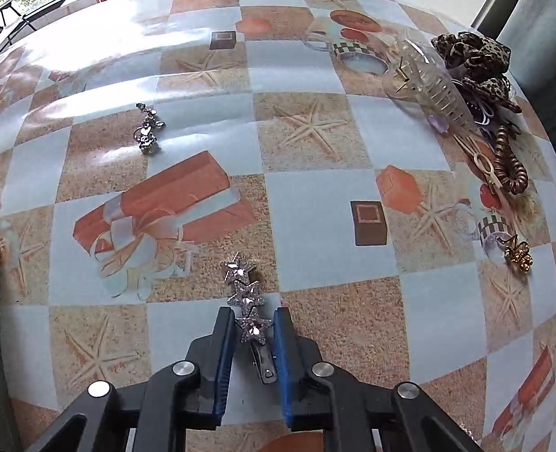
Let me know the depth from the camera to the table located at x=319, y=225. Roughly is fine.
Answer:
14 centimetres
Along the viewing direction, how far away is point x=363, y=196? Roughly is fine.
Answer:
15 centimetres
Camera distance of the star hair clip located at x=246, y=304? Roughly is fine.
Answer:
13 centimetres
